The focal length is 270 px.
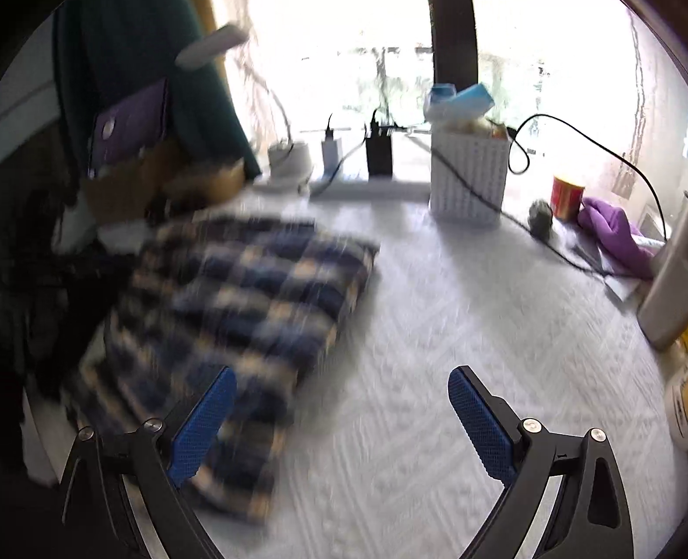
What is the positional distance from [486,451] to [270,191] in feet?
1.469

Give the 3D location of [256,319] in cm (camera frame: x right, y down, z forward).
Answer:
(-6.4, 2.9, 19.0)

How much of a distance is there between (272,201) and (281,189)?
0.042 metres

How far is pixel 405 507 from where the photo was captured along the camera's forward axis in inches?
4.10

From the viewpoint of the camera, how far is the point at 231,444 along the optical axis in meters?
0.124

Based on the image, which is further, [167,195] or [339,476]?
[167,195]

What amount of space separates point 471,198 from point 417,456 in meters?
0.270

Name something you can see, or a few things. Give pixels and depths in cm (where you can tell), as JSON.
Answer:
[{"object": "purple cloth", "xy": [612, 234]}, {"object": "pants", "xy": [240, 318], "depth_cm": 19.1}]

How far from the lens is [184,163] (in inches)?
17.92

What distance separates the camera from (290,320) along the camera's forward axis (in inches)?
7.42

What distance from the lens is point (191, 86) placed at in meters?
0.341

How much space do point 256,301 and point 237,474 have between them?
4.99 inches

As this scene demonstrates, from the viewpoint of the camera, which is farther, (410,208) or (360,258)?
(410,208)

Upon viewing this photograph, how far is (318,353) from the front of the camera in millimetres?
169

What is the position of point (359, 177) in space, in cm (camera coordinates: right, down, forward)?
(2.3, -14.8, 37.2)

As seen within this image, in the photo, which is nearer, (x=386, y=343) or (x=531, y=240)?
(x=386, y=343)

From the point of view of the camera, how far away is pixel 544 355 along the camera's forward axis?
16.1 centimetres

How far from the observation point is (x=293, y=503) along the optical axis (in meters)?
0.108
